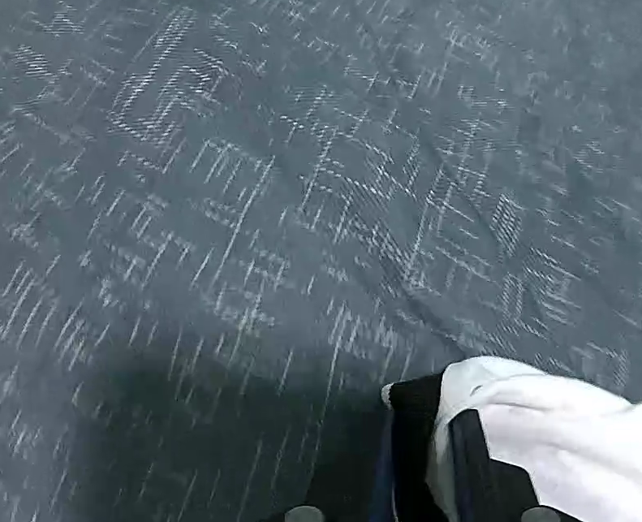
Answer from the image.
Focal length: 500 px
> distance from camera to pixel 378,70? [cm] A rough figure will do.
about 18 centimetres
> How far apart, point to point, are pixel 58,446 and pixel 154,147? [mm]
about 89 millimetres
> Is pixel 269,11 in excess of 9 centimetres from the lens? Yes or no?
yes
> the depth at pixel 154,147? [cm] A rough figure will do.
about 15 centimetres
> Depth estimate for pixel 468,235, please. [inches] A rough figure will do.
about 6 inches
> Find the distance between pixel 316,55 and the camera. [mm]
about 176 millimetres
